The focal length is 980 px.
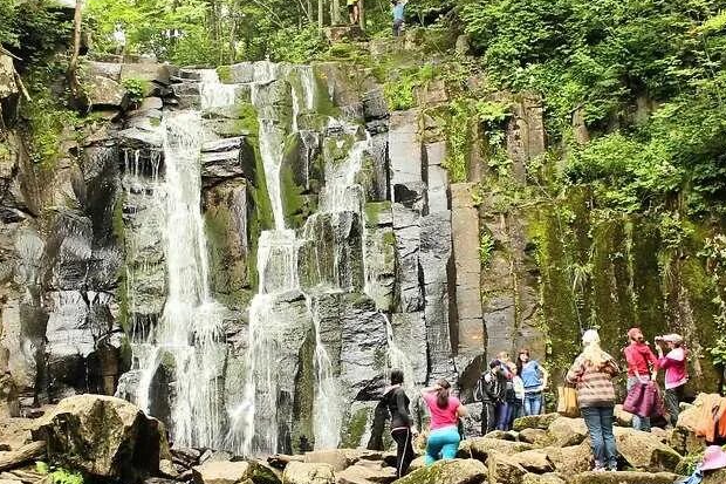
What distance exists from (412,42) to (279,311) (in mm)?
10079

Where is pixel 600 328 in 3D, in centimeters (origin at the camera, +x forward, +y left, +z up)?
(1980, -479, -177)

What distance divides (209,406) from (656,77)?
13.1m

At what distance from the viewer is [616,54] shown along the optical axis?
2443 cm

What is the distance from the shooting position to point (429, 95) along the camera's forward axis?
25052mm

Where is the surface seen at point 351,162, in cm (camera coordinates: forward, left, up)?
(2497, 29, 197)

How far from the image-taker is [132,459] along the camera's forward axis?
14.4 metres

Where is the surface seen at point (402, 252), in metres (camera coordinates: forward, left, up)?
(22.20, -0.88, -0.26)

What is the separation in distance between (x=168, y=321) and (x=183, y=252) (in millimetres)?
1908

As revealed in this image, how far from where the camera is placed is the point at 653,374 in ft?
54.4

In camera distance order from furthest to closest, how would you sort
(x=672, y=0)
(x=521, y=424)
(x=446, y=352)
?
(x=672, y=0) > (x=446, y=352) > (x=521, y=424)

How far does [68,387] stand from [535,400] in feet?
33.5

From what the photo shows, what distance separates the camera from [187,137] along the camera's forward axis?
1009 inches

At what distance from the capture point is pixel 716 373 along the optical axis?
63.5 ft

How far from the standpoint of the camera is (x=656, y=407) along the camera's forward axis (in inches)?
566

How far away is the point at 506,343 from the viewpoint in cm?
2019

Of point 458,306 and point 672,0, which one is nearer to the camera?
point 458,306

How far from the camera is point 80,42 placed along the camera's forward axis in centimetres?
2780

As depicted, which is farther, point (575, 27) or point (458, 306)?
point (575, 27)

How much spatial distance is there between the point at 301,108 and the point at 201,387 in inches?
361

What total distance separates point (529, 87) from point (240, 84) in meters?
8.48

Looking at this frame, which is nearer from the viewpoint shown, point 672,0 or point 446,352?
point 446,352

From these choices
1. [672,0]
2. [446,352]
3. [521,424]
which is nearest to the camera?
[521,424]
